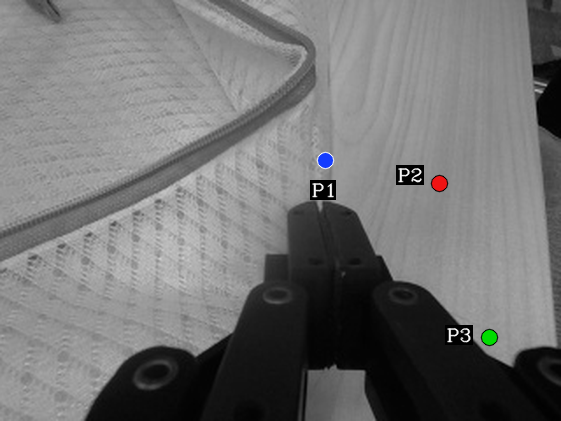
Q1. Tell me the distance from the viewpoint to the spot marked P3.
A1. 11cm

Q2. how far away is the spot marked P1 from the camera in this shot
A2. 12cm

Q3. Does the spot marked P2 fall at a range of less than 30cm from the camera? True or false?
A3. true

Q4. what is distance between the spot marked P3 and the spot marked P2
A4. 5cm

